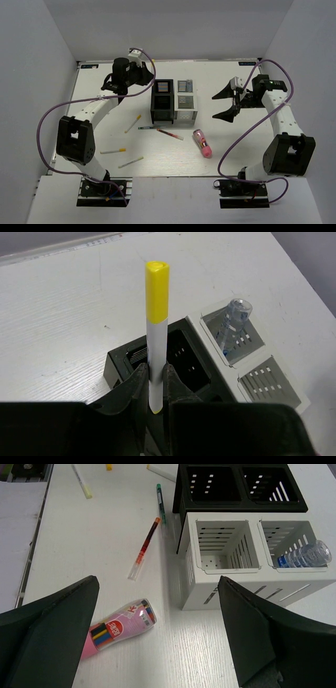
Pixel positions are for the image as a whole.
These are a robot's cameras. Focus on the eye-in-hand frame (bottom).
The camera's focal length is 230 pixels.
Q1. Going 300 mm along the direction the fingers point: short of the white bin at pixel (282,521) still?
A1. No.

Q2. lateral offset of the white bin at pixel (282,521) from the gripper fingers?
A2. 171 mm to the right.

